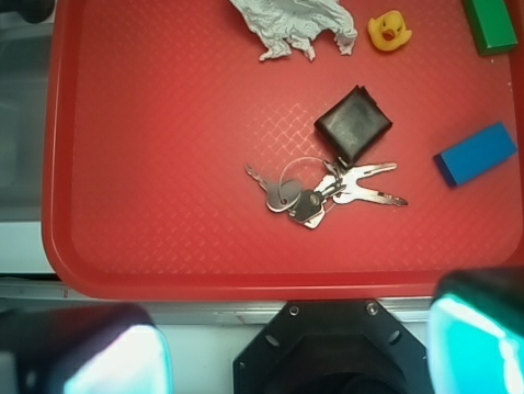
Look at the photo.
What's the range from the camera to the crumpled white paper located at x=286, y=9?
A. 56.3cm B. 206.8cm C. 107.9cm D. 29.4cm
D
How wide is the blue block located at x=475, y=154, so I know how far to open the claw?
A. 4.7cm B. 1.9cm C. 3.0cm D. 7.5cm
C
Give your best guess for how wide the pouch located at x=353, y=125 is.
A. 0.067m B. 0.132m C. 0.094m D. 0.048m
D
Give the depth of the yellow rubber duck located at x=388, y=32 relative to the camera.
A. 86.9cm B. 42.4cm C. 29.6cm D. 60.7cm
C
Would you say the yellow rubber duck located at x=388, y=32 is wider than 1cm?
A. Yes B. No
A
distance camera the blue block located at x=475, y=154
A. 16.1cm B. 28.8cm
B
